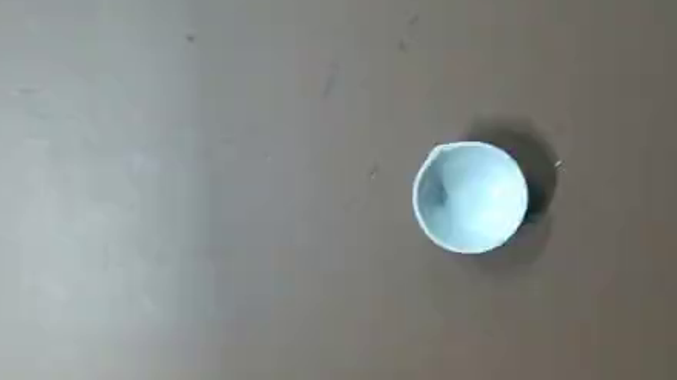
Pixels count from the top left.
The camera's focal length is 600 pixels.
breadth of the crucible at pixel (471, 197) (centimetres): 6.7
